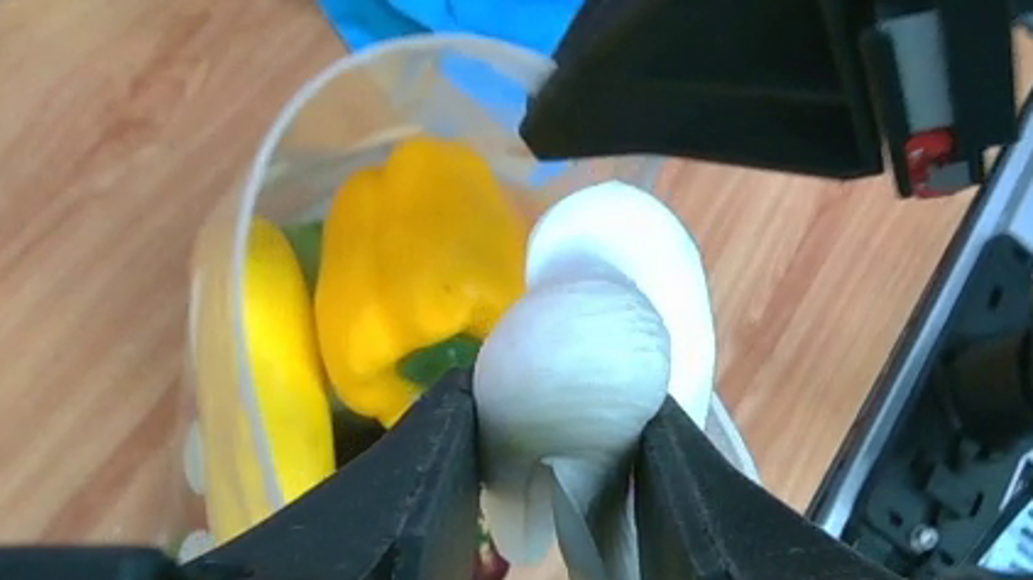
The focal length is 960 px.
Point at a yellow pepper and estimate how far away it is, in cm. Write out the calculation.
Location: (427, 236)
Opposite edges: (321, 342), (504, 191)
Apparent size = sqrt((504 - 321)^2 + (342 - 191)^2) = 237 px
Real size ≈ 6.8 cm
Depth = focal length * real size / apparent size = 960 * 6.8 / 237 = 27.5 cm
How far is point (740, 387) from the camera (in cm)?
48.3
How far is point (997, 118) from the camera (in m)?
0.155
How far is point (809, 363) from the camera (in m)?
0.499
